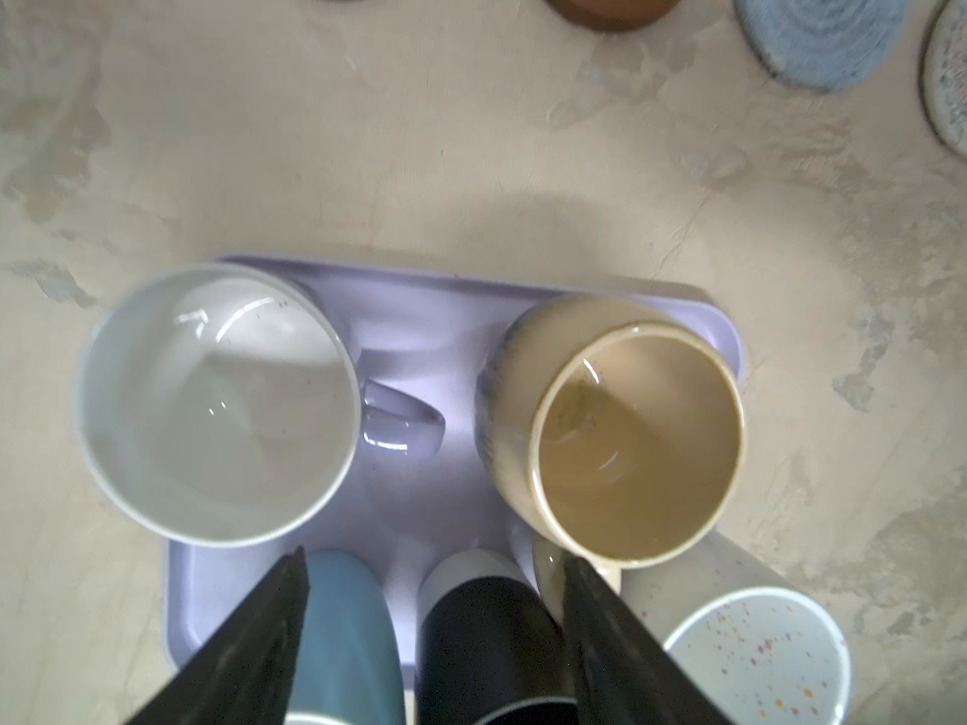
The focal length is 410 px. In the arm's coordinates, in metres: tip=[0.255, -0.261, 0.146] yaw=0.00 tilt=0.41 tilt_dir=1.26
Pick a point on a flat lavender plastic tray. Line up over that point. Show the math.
Flat lavender plastic tray: pixel (409, 283)
Where the gripper would land: (397, 428)
Offset right in the picture ≈ 0.007 m
Offset up in the picture ≈ 0.075 m
Picture right, in the arm's axes = (cos(yaw), sin(yaw)) = (cos(0.00), sin(0.00)) = (1.000, 0.000)
Picture up, in the arm's axes = (-sin(yaw), cos(yaw)) = (0.000, 1.000)
Move = offset right × picture right + offset up × picture up = 0.007 × (1.000, 0.000) + 0.075 × (0.000, 1.000) = (0.007, 0.075) m
New position = tip + move = (0.255, -0.261) + (0.007, 0.075) = (0.262, -0.186) m
Distance to move = √(0.007² + 0.075²) = 0.075 m
Lined up to begin with (within 0.02 m)? 0.075 ≥ 0.02, so no
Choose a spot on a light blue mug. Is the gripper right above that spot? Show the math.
Light blue mug: pixel (342, 627)
Where the gripper would land: (397, 428)
Offset right in the picture ≈ -0.026 m
Offset up in the picture ≈ -0.061 m
Picture right, in the arm's axes = (cos(yaw), sin(yaw)) = (cos(0.00), sin(0.00)) = (1.000, 0.000)
Picture up, in the arm's axes = (-sin(yaw), cos(yaw)) = (0.000, 1.000)
Move = offset right × picture right + offset up × picture up = -0.026 × (1.000, 0.000) + (-0.061) × (0.000, 1.000) = (-0.026, -0.061) m
New position = tip + move = (0.255, -0.261) + (-0.026, -0.061) = (0.229, -0.322) m
Distance to move = √((-0.026)² + (-0.061)²) = 0.066 m
Lined up (within 0.02 m)? 0.066 ≥ 0.02, so no
